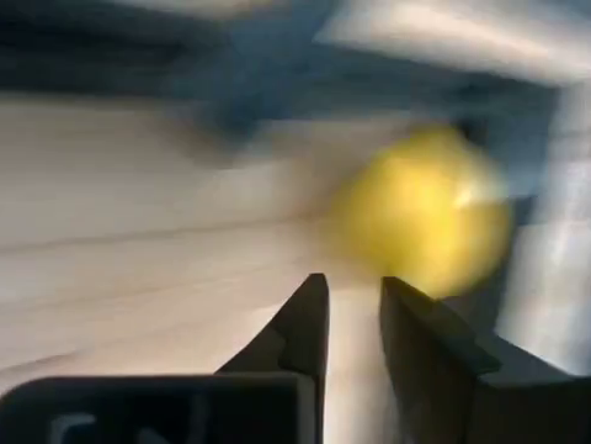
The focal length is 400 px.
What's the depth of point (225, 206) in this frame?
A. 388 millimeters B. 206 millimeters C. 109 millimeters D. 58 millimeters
C. 109 millimeters
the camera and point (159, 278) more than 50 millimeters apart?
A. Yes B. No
A. Yes
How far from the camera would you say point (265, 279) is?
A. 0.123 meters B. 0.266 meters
A. 0.123 meters
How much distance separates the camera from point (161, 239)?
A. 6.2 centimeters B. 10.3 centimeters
B. 10.3 centimeters
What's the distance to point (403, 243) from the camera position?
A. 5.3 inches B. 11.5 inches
A. 5.3 inches
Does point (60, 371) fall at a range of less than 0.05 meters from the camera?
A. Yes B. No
B. No
